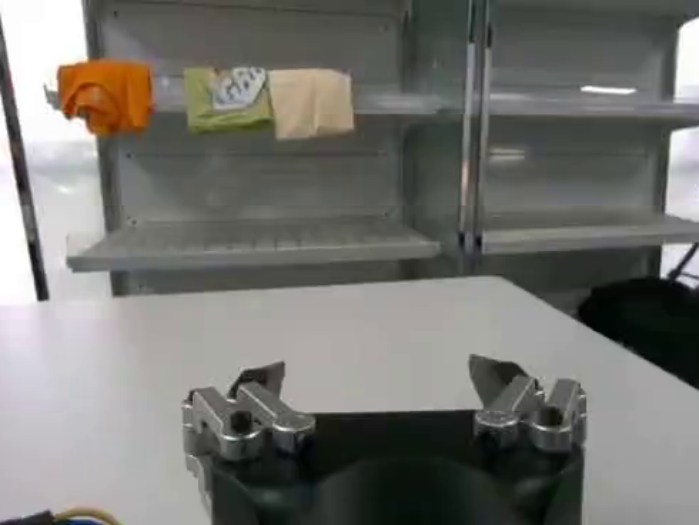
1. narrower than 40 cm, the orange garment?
yes
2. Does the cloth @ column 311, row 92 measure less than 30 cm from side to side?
yes
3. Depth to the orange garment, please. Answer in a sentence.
It's roughly 101.3 cm from the lens.
